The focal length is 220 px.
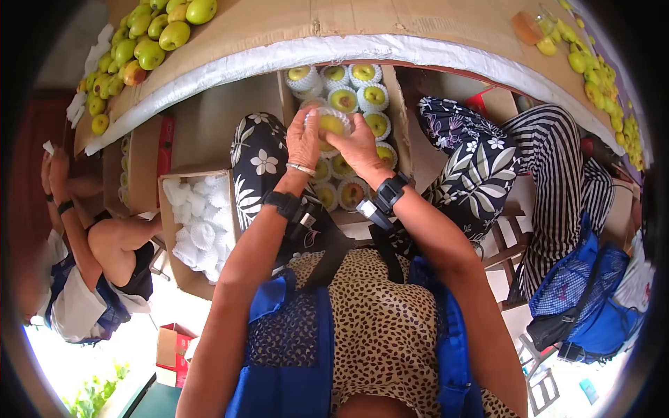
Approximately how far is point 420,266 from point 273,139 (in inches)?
13.71

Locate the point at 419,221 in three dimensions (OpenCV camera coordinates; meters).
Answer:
(0.122, 0.017, 0.290)

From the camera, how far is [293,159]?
0.330 meters

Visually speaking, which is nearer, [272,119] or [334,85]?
[272,119]

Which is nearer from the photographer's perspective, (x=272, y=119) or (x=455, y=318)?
(x=455, y=318)

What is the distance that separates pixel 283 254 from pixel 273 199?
0.102 m

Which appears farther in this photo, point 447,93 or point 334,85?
point 447,93

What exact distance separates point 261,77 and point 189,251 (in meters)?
0.678

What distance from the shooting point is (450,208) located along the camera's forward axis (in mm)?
324

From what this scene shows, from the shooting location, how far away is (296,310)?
194mm

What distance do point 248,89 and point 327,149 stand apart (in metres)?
0.570

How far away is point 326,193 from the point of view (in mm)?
544

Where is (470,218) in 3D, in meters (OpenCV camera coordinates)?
(0.228, 0.014, 0.309)

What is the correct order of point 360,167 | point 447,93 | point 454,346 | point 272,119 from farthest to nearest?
point 447,93
point 272,119
point 360,167
point 454,346

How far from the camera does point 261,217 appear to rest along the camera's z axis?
11.25 inches

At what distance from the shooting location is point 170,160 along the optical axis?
2.239ft

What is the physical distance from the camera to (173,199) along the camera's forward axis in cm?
49.5

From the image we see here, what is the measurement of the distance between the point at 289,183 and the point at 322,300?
17.9 cm

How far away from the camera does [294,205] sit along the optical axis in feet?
1.050

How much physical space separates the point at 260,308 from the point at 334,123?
0.996 ft

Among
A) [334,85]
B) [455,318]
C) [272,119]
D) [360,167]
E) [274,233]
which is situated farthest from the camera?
[334,85]

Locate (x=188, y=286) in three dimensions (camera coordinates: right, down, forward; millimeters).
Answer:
(-500, 260, 571)

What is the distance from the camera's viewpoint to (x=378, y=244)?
0.367 meters
